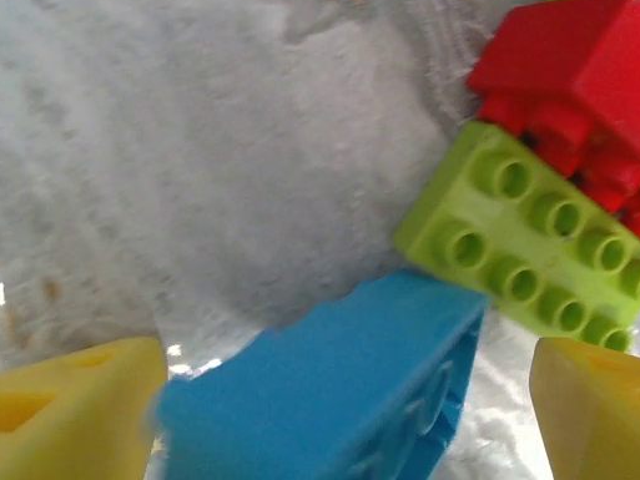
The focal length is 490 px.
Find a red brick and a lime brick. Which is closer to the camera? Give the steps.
Red brick: pixel (621, 81), depth: about 7.6 cm
Lime brick: pixel (534, 243), depth: about 10.4 cm
Compare the depths: 7.6 < 10.4
Closer to the camera: red brick
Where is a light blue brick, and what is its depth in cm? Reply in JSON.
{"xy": [334, 393], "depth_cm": 6.5}
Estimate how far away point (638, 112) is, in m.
0.077
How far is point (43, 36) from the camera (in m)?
0.079
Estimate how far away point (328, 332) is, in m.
0.079
